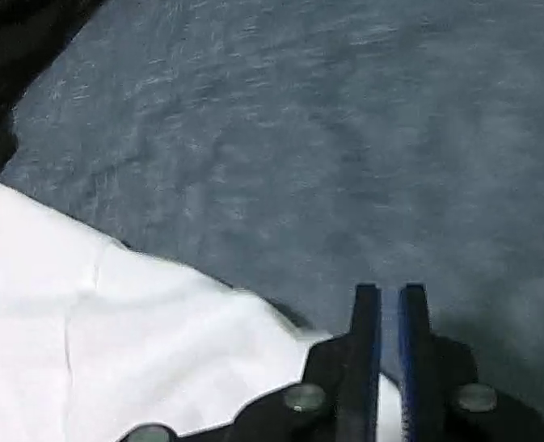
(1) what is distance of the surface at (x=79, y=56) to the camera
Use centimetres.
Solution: 38.5 cm
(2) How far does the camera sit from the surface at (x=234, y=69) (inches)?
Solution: 11.8 in
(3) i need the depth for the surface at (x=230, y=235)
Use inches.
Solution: 9.1 in
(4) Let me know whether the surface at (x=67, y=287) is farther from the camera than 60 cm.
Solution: nope
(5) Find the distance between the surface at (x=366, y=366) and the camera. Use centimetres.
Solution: 9.1 cm
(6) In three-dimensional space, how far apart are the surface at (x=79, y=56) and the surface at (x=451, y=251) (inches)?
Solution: 13.5 in
